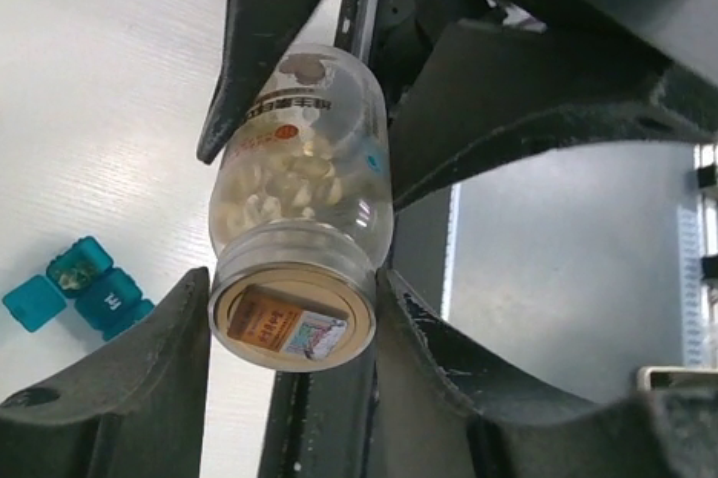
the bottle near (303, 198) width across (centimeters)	4.9
